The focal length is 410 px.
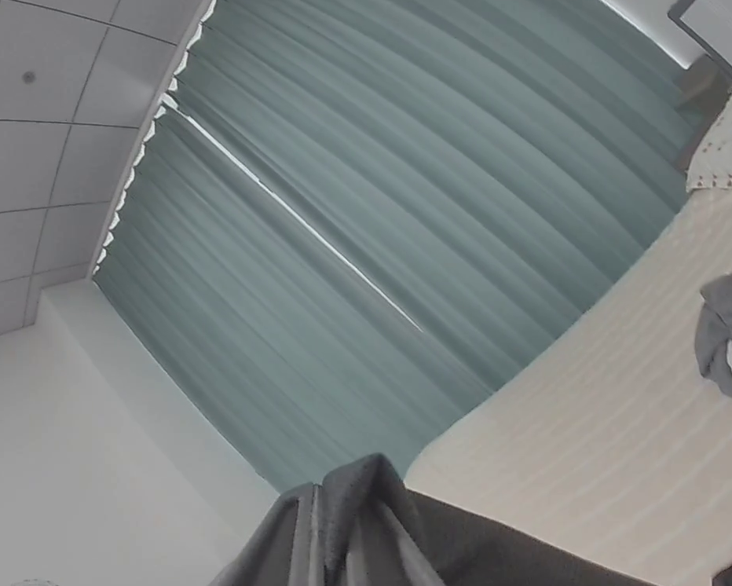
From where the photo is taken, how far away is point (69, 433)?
225.1 centimetres

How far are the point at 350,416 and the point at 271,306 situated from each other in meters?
0.784

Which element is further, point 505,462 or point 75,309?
point 75,309

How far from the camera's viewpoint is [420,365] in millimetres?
2074

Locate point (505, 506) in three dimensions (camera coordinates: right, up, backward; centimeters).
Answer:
(34.3, -50.9, -90.2)

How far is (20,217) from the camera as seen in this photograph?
192.0 centimetres

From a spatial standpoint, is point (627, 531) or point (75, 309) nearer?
point (627, 531)

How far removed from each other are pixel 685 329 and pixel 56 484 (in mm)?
3118

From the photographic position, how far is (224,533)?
2294 mm

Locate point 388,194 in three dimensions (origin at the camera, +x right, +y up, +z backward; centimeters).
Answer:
(11.2, 47.0, -192.4)

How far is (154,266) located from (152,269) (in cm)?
2.8

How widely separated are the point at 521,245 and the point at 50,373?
10.375 ft

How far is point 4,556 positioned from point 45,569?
25.6 cm

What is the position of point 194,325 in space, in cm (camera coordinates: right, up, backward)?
(-114.4, -22.6, -256.8)

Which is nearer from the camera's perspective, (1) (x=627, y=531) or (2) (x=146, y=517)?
(1) (x=627, y=531)

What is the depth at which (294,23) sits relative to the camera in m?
1.848

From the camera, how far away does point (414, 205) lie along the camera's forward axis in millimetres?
1894

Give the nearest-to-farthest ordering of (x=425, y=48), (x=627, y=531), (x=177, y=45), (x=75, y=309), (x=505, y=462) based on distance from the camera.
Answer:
(x=627, y=531)
(x=505, y=462)
(x=425, y=48)
(x=177, y=45)
(x=75, y=309)

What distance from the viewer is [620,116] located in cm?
150.2

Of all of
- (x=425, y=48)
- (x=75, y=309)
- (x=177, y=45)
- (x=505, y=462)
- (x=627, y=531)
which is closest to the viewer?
(x=627, y=531)

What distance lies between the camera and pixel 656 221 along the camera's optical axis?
1550 millimetres

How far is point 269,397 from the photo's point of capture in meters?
2.473

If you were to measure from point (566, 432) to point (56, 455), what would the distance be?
284.7 cm
